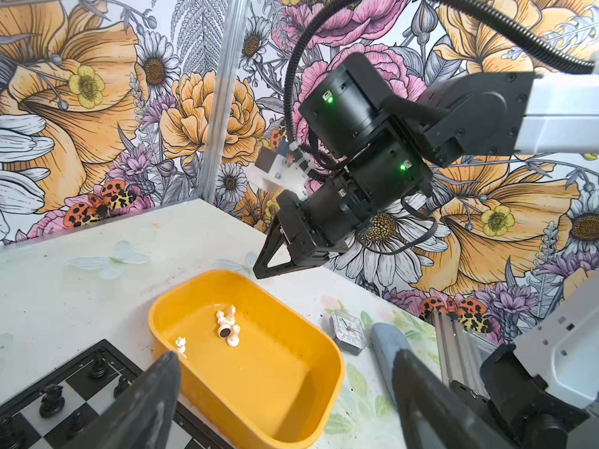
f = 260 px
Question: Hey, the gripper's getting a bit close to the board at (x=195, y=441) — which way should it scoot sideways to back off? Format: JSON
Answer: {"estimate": "right"}

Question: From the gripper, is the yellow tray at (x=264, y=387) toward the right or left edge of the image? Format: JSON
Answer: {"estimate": "left"}

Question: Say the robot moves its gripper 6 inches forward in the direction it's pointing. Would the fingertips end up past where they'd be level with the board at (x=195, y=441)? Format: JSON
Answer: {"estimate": true}

